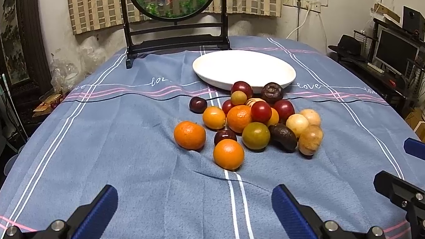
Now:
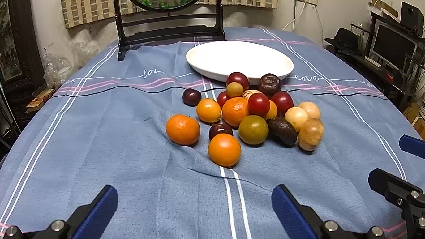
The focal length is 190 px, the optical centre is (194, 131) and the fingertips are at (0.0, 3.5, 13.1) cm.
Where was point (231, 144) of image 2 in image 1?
[234, 148]
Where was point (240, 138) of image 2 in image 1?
[243, 144]
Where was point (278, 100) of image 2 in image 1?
[280, 108]
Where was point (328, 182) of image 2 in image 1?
[326, 185]
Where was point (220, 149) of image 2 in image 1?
[225, 153]
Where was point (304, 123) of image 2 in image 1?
[304, 129]
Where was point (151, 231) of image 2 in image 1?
[159, 228]
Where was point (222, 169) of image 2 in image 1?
[226, 172]
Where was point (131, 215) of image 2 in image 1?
[141, 214]
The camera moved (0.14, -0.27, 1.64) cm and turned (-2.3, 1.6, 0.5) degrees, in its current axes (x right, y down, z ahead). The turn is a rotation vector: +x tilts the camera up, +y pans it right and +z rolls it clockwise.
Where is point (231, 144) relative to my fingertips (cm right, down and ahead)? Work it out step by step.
Same point in image 1: (234, 148)
Lens distortion: small
Without the rotation = (234, 148) rotated by (2.3, -1.6, -0.5) degrees = (229, 140)
Shift in y = 140 - 144 = -4 px, too small to triangulate
Estimated depth ≈ 21.1 cm
Right of the camera = (x - centre x) × depth / focal length = (231 - 194) × 21.1 / 190 = 4.1 cm
Down from the camera = (y - centre y) × depth / focal length = (144 - 131) × 21.1 / 190 = 1.4 cm
From the fingertips = (right, down, depth) - fingertips = (4.1, 1.4, 21.1) - (0.0, 3.5, 13.1) = (4.1, -2.1, 8.0) cm
Between the fingers? no
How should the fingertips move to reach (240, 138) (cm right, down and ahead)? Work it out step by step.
Same point in image 1: (243, 144)
Lens distortion: small
Without the rotation = (243, 144) rotated by (2.3, -1.6, -0.5) degrees = (237, 136)
Shift in x = 237 - 240 = -3 px, too small to triangulate
Estimated depth ≈ 25.8 cm
Right of the camera ≈ 6.4 cm
Down from the camera ≈ 1.0 cm
From the fingertips = (right, down, depth) - fingertips = (6.4, 1.0, 25.8) - (0.0, 3.5, 13.1) = (6.4, -2.5, 12.7) cm
Between the fingers? no
